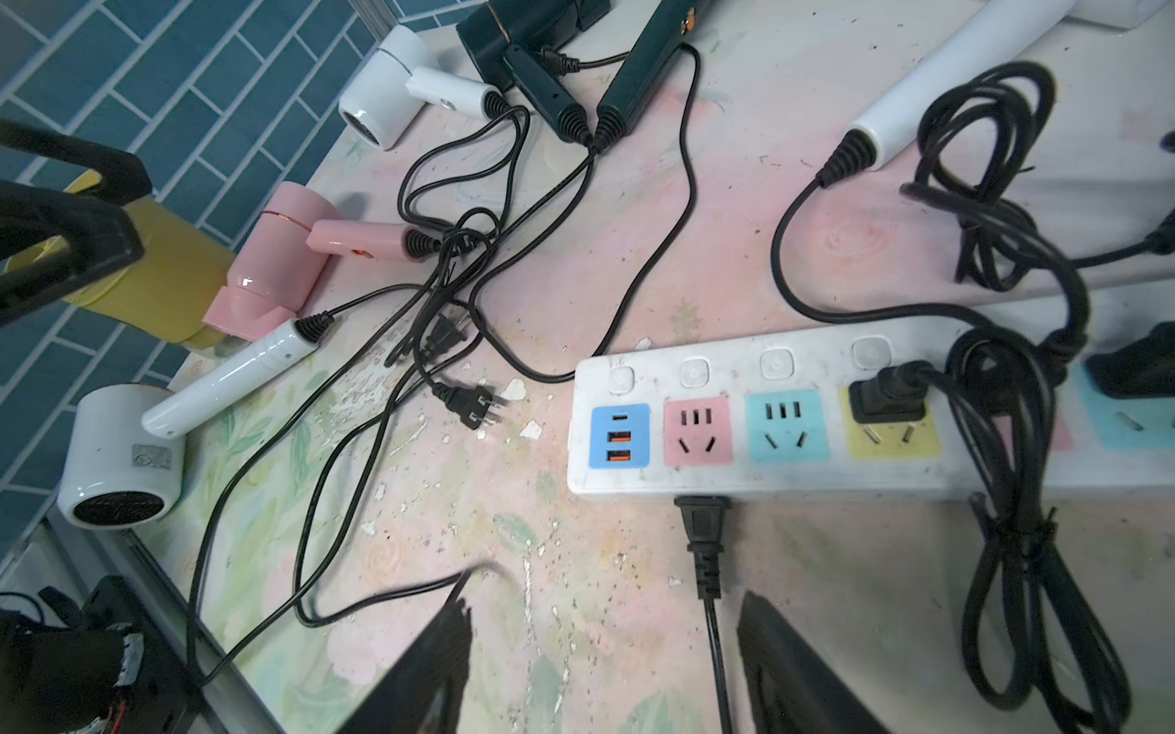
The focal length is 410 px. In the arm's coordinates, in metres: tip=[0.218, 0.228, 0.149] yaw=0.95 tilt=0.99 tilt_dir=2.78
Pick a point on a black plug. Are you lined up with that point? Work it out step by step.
Black plug: at (704, 511)
Spot straight below the gripper: (693, 611)
Error right in the image ≈ 0.014 m
Error up in the image ≈ 0.041 m
Image right, in the arm's axes = (cos(yaw), sin(yaw)) = (cos(0.95), sin(0.95)) = (0.582, 0.813)
Image up, in the arm's axes = (-sin(yaw), cos(yaw)) = (-0.813, 0.582)
Move = error right * image right + error up * image up = 0.014 * (0.582, 0.813) + 0.041 * (-0.813, 0.582) = (-0.025, 0.035) m
Goal = tip + move = (0.218, 0.228) + (-0.025, 0.035) = (0.193, 0.263) m
Length of the move = sqrt((-0.025)^2 + 0.035^2) = 0.043 m
Lined up (within 0.02 m)? 0.043 >= 0.02, so no
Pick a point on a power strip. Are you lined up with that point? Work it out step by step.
Power strip: at (728, 419)
Spot straight below the gripper: (693, 611)
Error right in the image ≈ 0.031 m
Error up in the image ≈ 0.081 m
Image right, in the arm's axes = (cos(yaw), sin(yaw)) = (cos(0.95), sin(0.95)) = (0.582, 0.813)
Image up, in the arm's axes = (-sin(yaw), cos(yaw)) = (-0.813, 0.582)
Move = error right * image right + error up * image up = 0.031 * (0.582, 0.813) + 0.081 * (-0.813, 0.582) = (-0.048, 0.072) m
Goal = tip + move = (0.218, 0.228) + (-0.048, 0.072) = (0.170, 0.300) m
Length of the move = sqrt((-0.048)^2 + 0.072^2) = 0.087 m
Lined up (within 0.02 m)? 0.087 >= 0.02, so no
